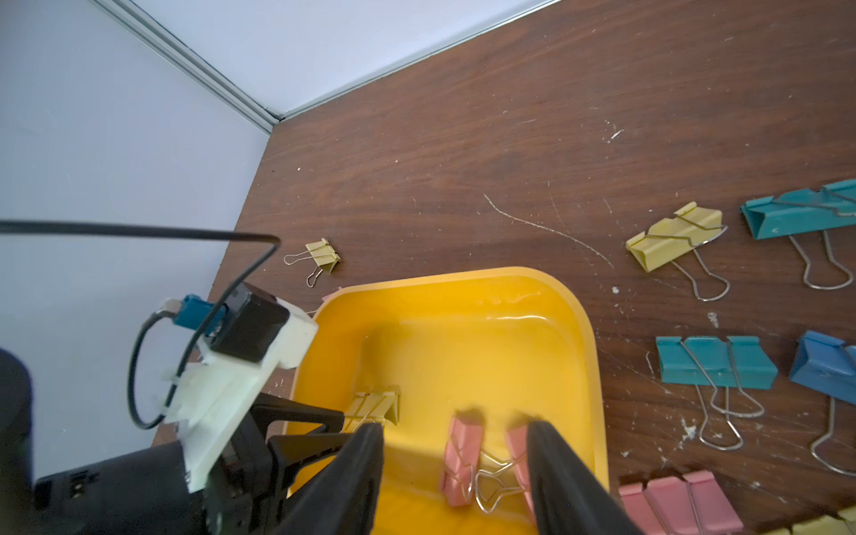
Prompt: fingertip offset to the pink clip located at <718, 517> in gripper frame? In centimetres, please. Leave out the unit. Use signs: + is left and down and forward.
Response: [-14.3, 8.8, 2.3]

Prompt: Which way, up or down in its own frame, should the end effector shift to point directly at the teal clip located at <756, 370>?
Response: down

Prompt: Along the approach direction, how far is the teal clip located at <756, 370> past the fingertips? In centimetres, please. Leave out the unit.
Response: 6.2

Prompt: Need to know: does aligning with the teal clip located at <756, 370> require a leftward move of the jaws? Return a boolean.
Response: False

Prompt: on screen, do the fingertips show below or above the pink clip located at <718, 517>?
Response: Above

